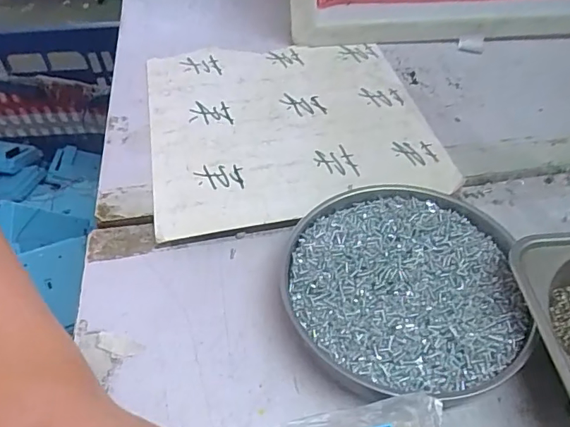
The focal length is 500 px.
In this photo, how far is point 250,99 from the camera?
418 mm

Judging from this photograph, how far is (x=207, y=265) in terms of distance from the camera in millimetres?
317

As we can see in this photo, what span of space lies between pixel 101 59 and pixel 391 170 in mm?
890

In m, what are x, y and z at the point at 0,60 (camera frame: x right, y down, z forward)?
(-0.591, -0.319, 1.042)

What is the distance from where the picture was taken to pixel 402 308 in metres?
0.273

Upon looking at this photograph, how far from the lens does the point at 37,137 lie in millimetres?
1210

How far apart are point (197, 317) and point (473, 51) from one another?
0.349 m

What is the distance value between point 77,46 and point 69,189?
1.004 ft

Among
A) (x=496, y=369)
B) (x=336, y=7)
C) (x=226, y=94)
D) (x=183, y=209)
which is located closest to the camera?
(x=496, y=369)

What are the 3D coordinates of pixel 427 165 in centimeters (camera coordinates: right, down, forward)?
(10.2, -3.4, 36.0)

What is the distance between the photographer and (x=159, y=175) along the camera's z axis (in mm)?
358

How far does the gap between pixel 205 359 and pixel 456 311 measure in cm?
13.8

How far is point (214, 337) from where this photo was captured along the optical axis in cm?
28.2

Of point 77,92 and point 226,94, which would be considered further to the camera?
point 77,92

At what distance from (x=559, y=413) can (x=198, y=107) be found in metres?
0.322

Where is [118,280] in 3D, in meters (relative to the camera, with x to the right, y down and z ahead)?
(-0.102, 0.041, 0.308)

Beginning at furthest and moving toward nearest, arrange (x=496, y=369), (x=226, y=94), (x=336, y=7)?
(x=336, y=7) → (x=226, y=94) → (x=496, y=369)

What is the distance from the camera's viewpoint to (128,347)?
0.905 ft

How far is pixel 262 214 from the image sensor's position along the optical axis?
0.327m

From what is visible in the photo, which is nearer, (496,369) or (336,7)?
(496,369)

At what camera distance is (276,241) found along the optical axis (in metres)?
0.329

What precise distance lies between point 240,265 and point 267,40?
260 millimetres

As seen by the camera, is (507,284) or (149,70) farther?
(149,70)
